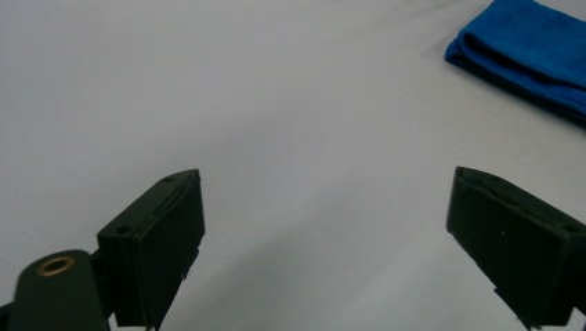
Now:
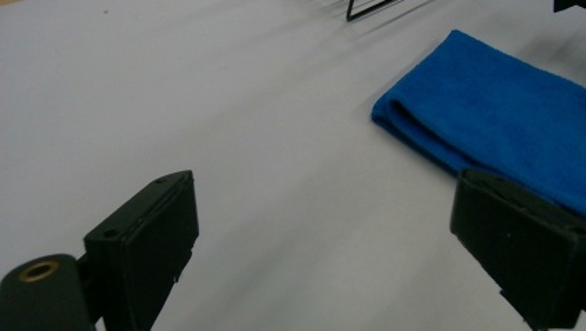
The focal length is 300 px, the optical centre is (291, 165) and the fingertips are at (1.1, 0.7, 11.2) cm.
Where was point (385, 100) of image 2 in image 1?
[458, 37]
